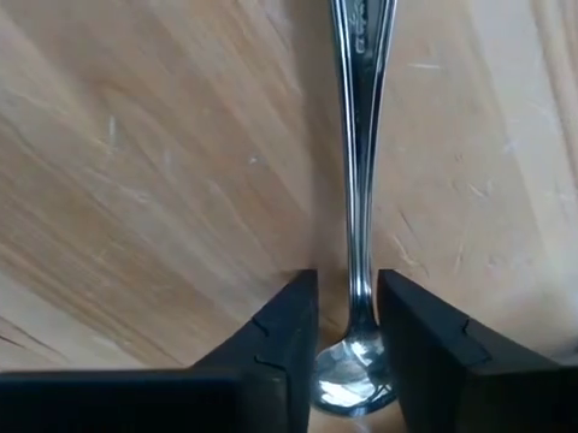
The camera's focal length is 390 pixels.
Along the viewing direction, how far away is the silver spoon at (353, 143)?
Seen from the camera, the silver spoon at (353, 143) lies at a depth of 80 mm.
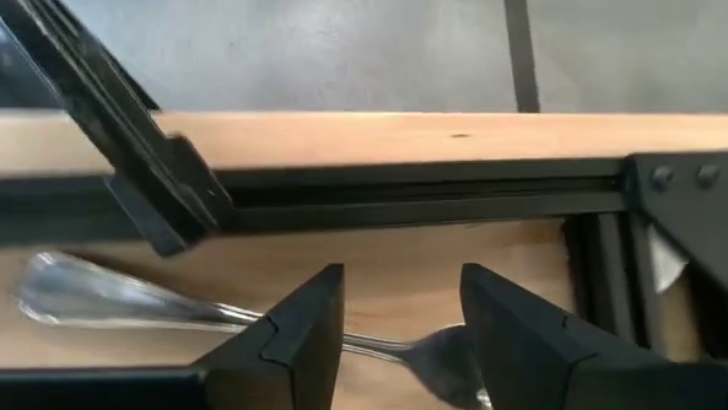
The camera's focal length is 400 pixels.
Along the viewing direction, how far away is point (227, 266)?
Seen from the camera, point (227, 266) lies at a depth of 128 mm.
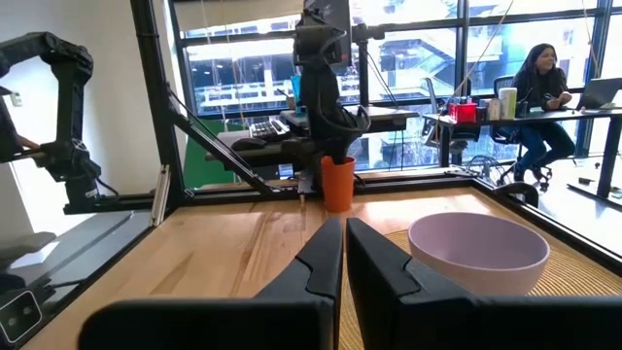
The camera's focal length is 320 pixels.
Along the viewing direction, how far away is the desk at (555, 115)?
Seen from the camera, the desk at (555, 115) lies at a depth of 2277 mm.
